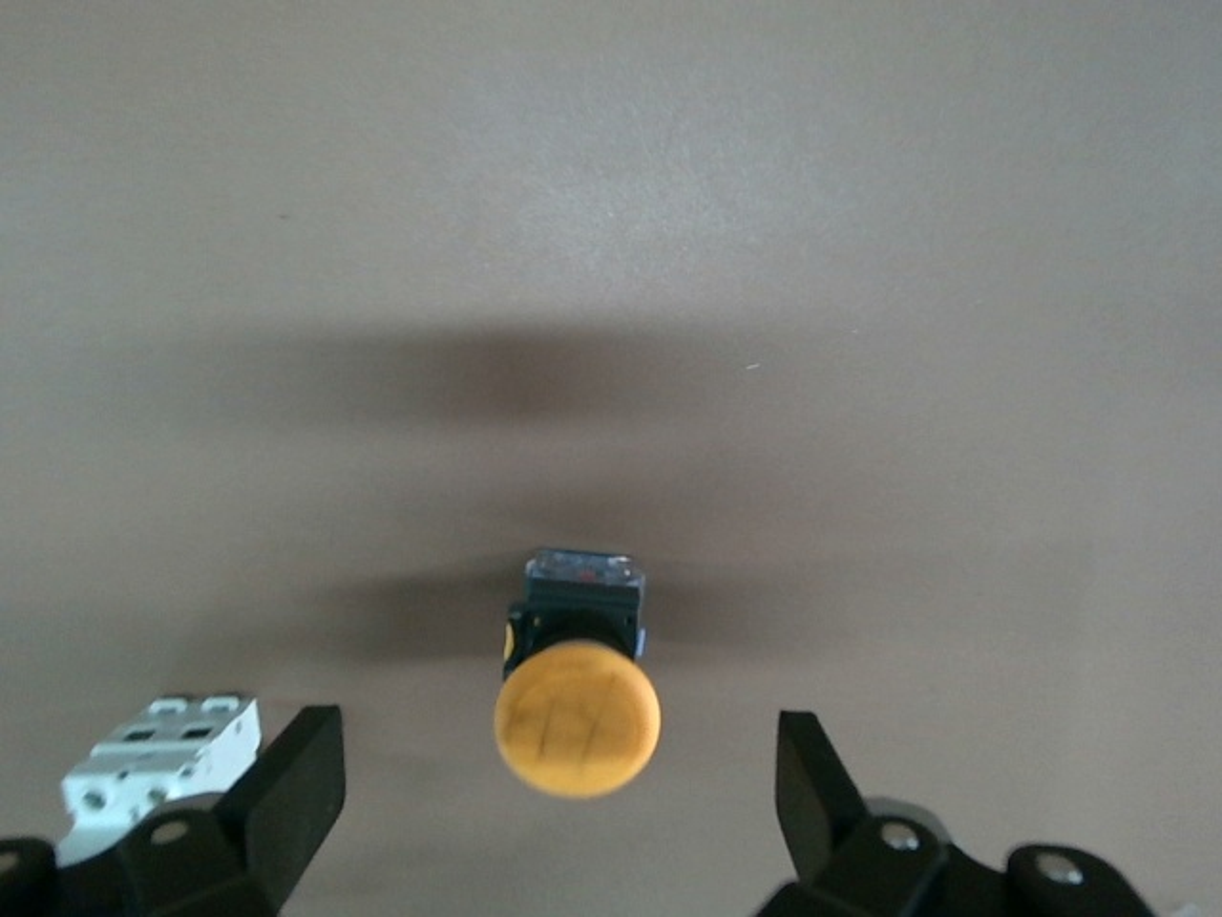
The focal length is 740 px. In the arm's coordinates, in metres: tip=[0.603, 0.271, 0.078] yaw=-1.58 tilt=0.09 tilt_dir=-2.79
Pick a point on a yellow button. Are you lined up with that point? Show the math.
Yellow button: pixel (579, 715)
Where the gripper would land: (567, 719)
Offset right in the picture ≈ 0.003 m
Offset up in the picture ≈ 0.001 m
Picture right, in the arm's axes = (cos(yaw), sin(yaw)) = (cos(-1.58), sin(-1.58)) = (-0.009, -1.000)
Picture up, in the arm's axes = (-sin(yaw), cos(yaw)) = (1.000, -0.009)
Move = offset right × picture right + offset up × picture up = 0.003 × (-0.009, -1.000) + 0.001 × (1.000, -0.009) = (0.001, -0.003) m
Goal = tip + move = (0.603, 0.271) + (0.001, -0.003) = (0.604, 0.268) m
Length of the move = √(0.001² + (-0.003)²) = 0.003 m
Lined up (within 0.02 m)? 0.003 < 0.02, so yes
